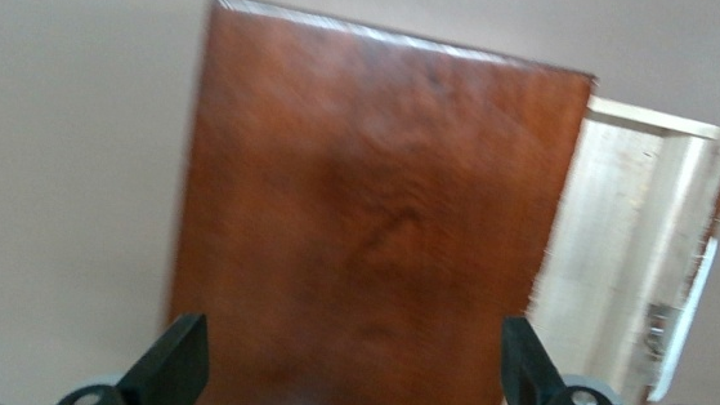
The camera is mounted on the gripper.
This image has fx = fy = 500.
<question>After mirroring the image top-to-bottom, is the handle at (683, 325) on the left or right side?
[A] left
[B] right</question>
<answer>B</answer>
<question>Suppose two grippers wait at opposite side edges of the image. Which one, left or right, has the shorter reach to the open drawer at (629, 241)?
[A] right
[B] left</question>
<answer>A</answer>
